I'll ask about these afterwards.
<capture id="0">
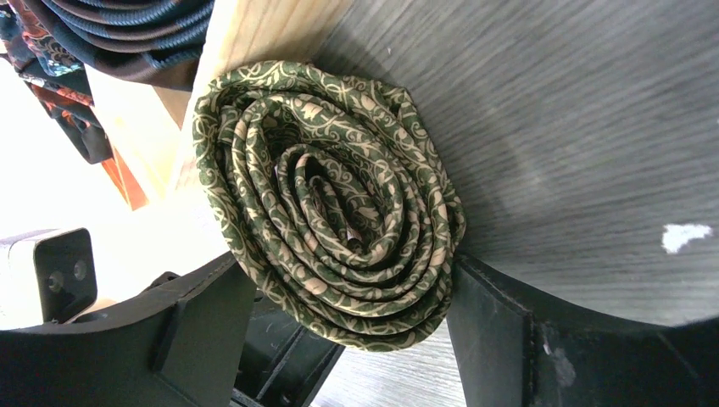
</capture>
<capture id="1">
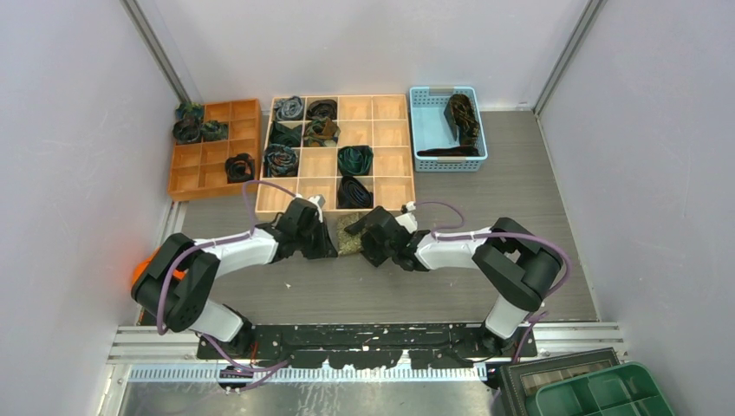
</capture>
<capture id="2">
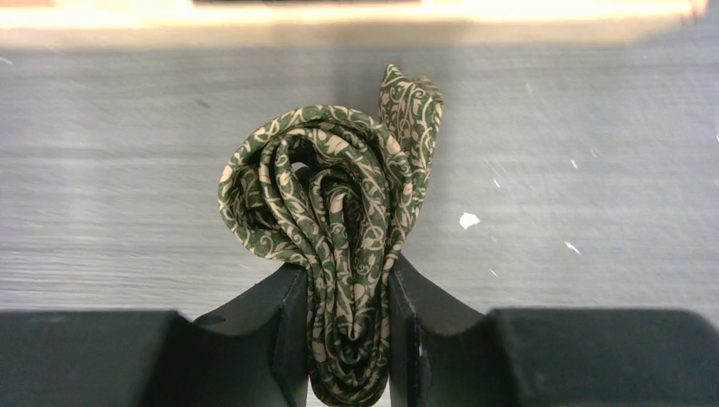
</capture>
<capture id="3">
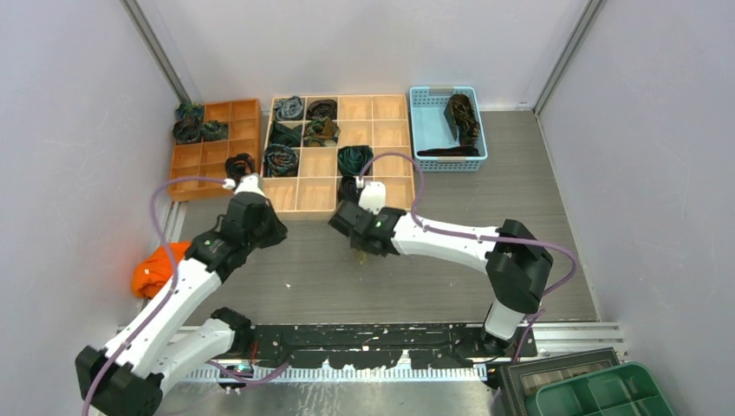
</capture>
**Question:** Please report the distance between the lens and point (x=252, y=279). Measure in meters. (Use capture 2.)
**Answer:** 0.241m.

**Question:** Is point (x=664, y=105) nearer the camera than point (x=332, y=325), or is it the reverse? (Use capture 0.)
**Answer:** Point (x=664, y=105).

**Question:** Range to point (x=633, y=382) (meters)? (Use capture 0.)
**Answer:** 0.052m.

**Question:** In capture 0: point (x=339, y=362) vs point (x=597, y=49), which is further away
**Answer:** Point (x=339, y=362).

